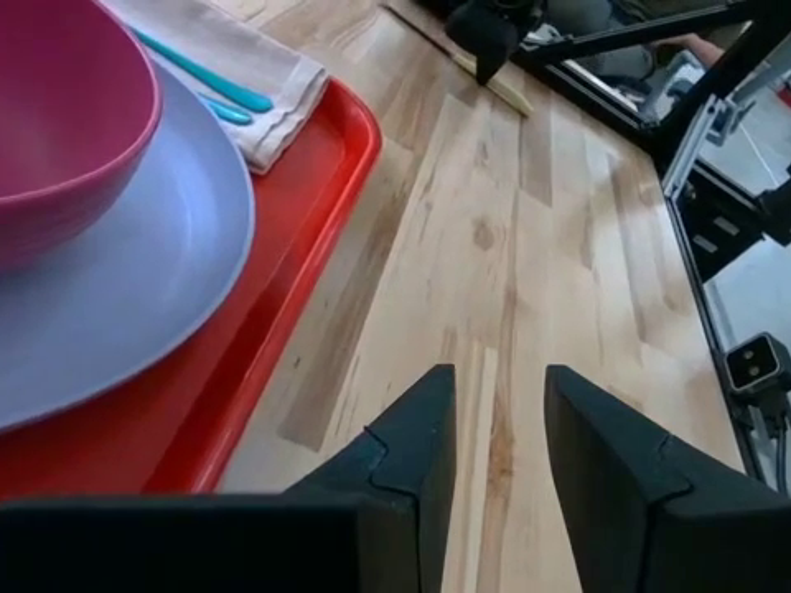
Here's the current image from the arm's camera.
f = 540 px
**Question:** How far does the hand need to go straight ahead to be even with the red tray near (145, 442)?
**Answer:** 7.9 cm

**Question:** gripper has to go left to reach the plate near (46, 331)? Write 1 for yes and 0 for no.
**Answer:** 1

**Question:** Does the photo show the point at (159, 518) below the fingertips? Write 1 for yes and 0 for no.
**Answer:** 1

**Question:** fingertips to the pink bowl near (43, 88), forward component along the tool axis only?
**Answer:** 14.8 cm

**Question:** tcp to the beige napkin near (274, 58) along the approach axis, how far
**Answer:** 32.1 cm

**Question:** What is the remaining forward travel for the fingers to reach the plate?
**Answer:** 9.5 cm

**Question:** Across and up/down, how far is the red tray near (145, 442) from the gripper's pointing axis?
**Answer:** left: 13.3 cm and down: 6.7 cm

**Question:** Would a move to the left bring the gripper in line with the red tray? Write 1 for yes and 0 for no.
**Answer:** 1

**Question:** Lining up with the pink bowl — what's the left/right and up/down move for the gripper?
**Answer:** left: 18.9 cm and up: 6.4 cm

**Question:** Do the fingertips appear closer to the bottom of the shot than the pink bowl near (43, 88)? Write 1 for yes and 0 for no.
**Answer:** 1

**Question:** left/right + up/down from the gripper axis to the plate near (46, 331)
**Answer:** left: 17.4 cm and down: 2.8 cm

